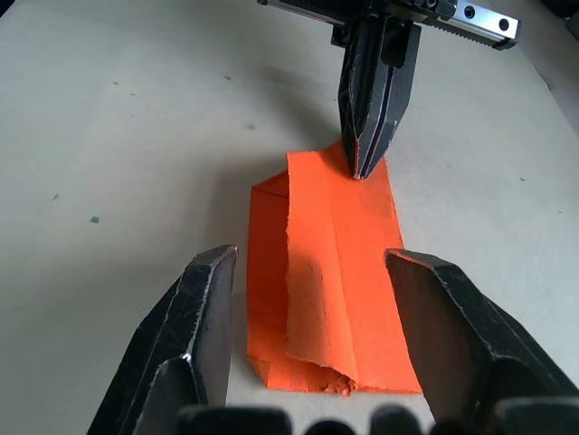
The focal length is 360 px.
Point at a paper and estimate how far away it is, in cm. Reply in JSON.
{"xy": [324, 326], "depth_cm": 12.0}
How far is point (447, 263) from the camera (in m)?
0.082
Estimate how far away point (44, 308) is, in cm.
9.9
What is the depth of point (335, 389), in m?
0.113
